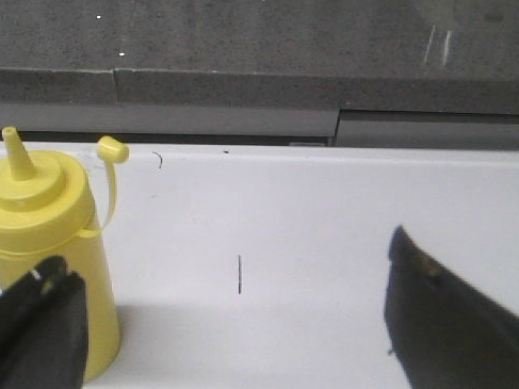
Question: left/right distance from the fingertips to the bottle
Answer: Estimate: 9.8 cm to the left.

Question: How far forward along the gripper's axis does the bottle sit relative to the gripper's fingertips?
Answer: Approximately 13.6 cm.

